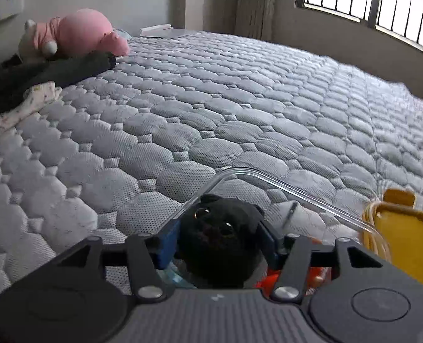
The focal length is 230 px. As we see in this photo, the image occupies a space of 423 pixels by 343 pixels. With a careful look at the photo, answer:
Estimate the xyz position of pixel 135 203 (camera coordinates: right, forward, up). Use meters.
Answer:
(-0.089, 0.260, -0.037)

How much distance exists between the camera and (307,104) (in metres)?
0.496

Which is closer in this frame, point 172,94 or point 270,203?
point 270,203

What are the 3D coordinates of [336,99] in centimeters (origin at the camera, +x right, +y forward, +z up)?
(34.0, 54.4, 19.5)

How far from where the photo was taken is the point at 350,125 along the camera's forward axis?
437 millimetres

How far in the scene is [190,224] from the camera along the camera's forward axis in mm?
135

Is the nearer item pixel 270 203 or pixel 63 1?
pixel 270 203

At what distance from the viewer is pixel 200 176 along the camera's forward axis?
0.298 m

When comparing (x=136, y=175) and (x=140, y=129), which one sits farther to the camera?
(x=140, y=129)

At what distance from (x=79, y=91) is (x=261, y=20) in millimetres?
1749

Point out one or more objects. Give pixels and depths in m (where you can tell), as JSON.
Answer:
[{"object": "grey quilted mattress", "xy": [248, 110], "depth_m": 0.448}, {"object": "yellow lid", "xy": [410, 246]}, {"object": "black plush toy", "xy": [217, 240], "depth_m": 0.127}, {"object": "barred window", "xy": [373, 1]}, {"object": "pink plush toy", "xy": [83, 34], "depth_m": 0.645}]

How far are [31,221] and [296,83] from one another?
673 mm

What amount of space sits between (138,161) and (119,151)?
41 mm

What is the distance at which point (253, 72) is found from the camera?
2.069ft

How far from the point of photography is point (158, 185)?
0.288 m

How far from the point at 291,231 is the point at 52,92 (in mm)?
601

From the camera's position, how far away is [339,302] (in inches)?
1.91

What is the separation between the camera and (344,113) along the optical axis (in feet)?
1.574
